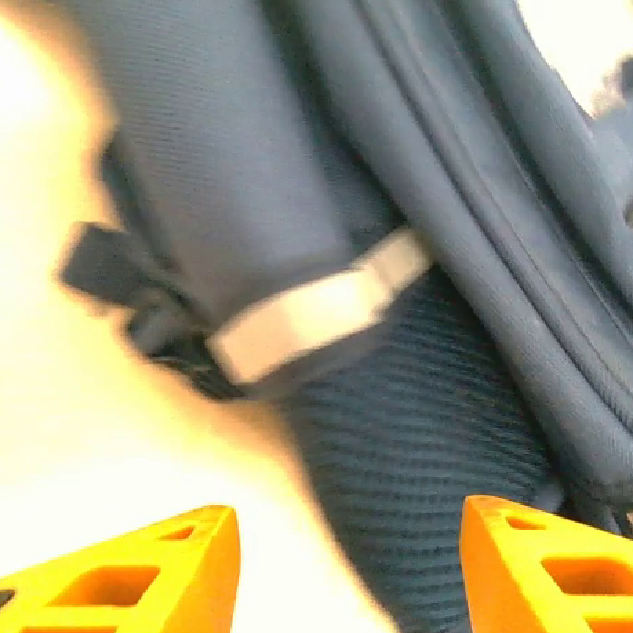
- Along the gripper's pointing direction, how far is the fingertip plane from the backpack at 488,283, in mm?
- 57 millimeters
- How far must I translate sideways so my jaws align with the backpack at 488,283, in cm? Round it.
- right: 3 centimeters
